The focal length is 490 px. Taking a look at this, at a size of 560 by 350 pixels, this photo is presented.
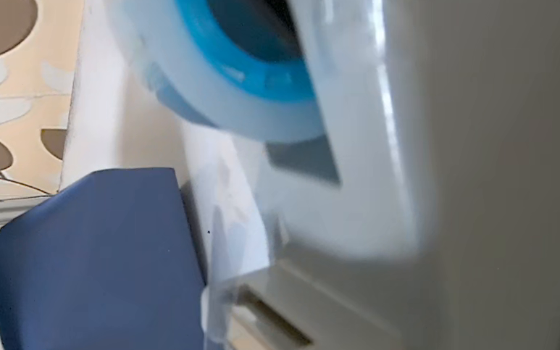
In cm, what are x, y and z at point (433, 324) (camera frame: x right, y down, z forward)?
(2.1, 2.0, 7.3)

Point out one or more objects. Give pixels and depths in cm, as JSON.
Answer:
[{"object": "grey tape dispenser", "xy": [427, 170], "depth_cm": 6.4}]

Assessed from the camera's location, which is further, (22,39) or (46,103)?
(46,103)

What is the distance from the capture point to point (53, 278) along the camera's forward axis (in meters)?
0.177

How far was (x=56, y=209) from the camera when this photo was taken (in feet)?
0.612

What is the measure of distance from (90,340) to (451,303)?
14.5 cm

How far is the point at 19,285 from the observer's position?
0.182m

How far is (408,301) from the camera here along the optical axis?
74 millimetres

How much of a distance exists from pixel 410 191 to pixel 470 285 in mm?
16

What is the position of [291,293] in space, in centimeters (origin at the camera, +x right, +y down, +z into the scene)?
(0.2, 2.1, 9.1)

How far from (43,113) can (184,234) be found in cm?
47.6

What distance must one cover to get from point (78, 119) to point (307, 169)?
45.6cm

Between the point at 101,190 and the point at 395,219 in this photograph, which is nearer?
the point at 395,219

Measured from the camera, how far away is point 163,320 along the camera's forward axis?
186 mm

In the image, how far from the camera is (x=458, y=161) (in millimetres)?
65

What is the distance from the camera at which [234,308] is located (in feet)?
0.309

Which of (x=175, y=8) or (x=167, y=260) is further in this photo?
(x=167, y=260)

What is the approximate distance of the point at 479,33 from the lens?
2.43 inches
